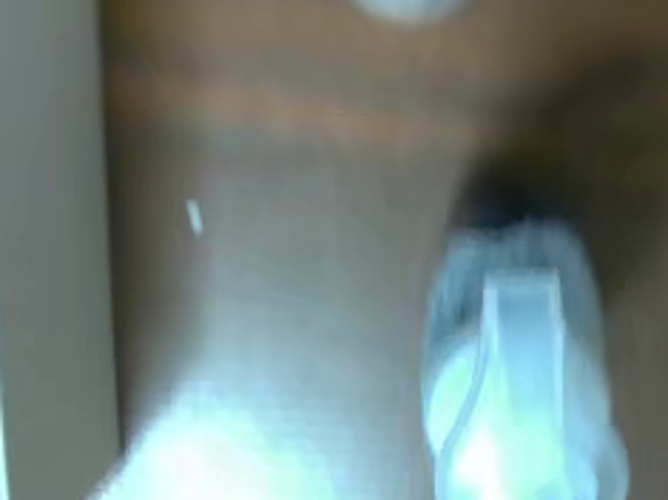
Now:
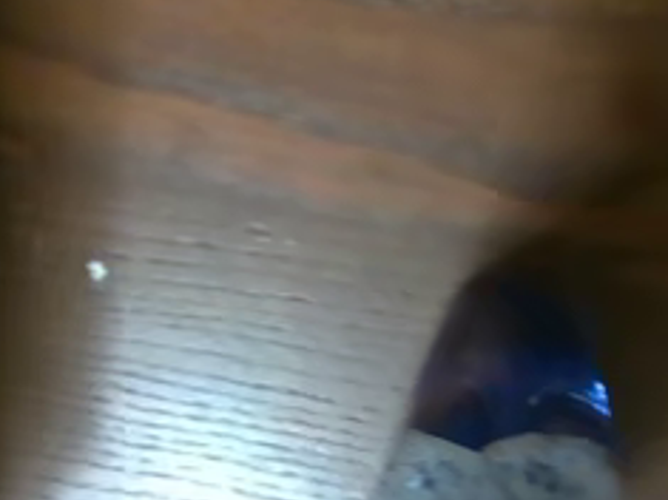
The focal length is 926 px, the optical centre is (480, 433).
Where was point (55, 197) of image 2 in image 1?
[159, 170]
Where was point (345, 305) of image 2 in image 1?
[376, 221]
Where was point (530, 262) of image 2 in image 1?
[503, 171]
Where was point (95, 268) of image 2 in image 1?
[190, 205]
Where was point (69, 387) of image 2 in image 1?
[181, 312]
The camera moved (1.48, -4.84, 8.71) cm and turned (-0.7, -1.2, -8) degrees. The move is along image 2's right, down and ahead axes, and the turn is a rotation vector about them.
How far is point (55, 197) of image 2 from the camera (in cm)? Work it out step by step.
Match in image 1: (159, 170)
Lens distortion: small
Corrected for the turn = (159, 170) rotated by (0.7, 1.2, 8) degrees = (220, 119)
Disparity in x = 220 - 55 = 165 px
Pixels from centre = 220 - 480 = -260 px
Depth = (focal length * move right - pixels from centre * move ahead) / disparity = (926 * 1.48 - (-260) * 8.71) / 165 = (1370.48 - (-2264.6)) / 165 = 3635.08 / 165 = 22.0 cm
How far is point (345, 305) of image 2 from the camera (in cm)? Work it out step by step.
Match in image 1: (376, 221)
Lens distortion: small
Corrected for the turn = (376, 221) rotated by (0.7, 1.2, 8) degrees = (427, 198)
Disparity in y = 198 - 305 = -107 px
Pixels from centre = 198 - 433 = -235 px
Depth = (focal length * move down - pixels from centre * move ahead) / disparity = (926 * (-4.84) - (-235) * 8.71) / (-107) = (-4481.84 - (-2046.85)) / (-107) = -2434.99 / (-107) = 22.8 cm
